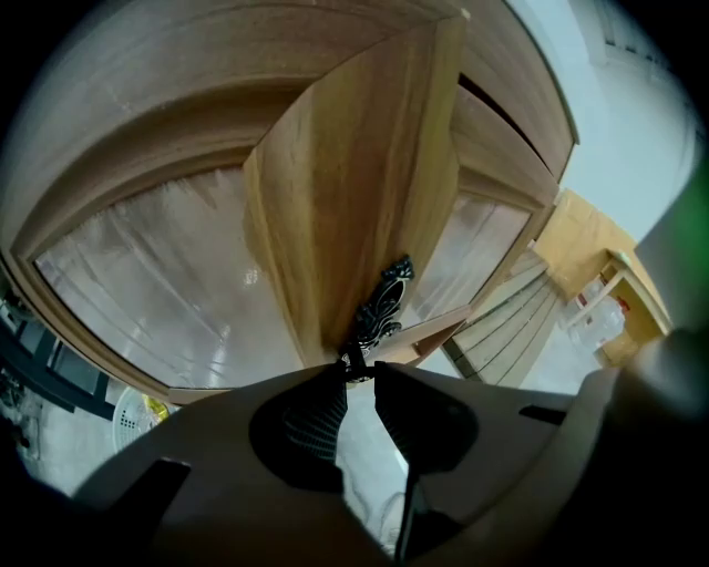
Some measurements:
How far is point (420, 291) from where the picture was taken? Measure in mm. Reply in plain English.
The range from the camera to point (420, 291) is 165 mm.
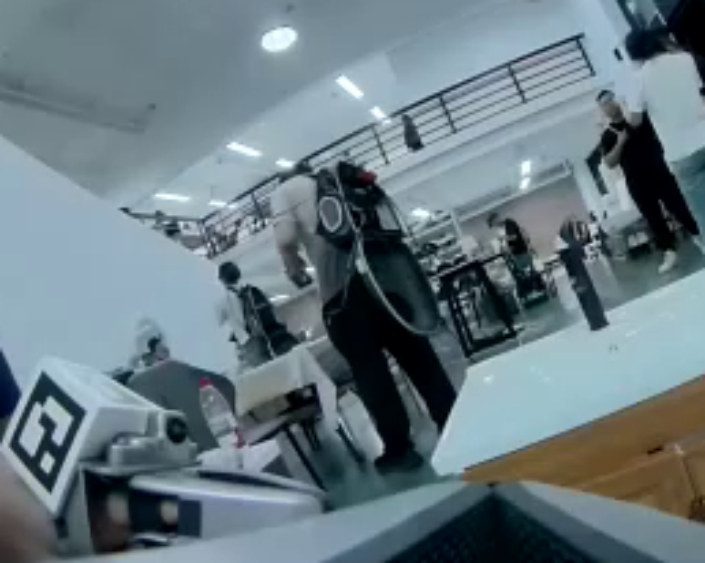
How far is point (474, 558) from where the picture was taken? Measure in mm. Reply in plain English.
The range from the camera to point (474, 558) is 88 mm.
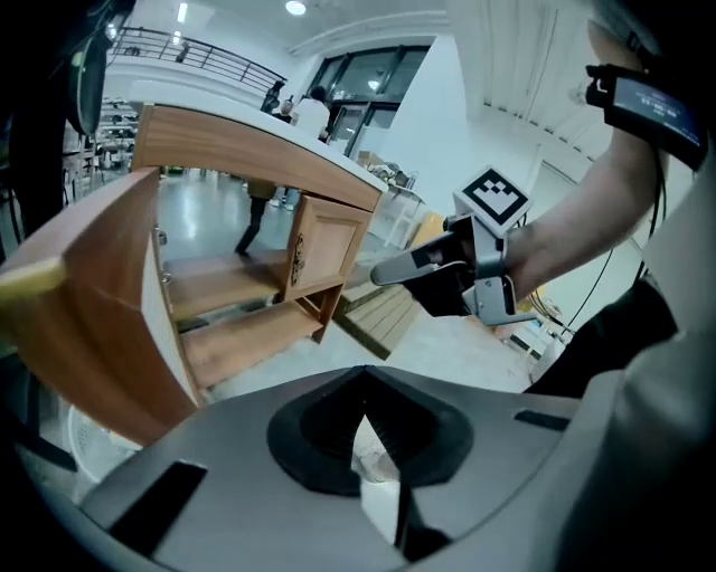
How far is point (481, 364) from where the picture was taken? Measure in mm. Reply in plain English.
The range from the camera to point (481, 364) is 1210 mm.
